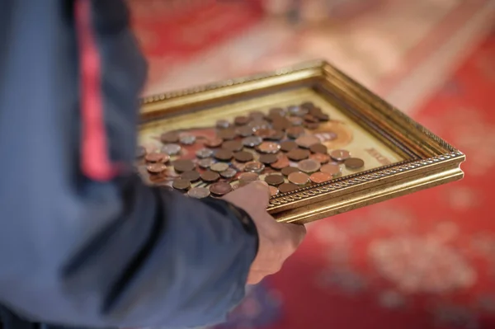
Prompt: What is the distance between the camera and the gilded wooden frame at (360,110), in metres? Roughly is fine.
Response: ~0.88 m.

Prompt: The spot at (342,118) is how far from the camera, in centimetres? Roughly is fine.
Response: ~89 cm.

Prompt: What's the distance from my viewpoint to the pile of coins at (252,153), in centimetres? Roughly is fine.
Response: ~84 cm.

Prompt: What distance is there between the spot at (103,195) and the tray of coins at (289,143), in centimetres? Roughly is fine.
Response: ~31 cm.

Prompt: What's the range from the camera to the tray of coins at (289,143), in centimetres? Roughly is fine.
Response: ~85 cm.

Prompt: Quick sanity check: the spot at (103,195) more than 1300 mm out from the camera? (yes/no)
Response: No.

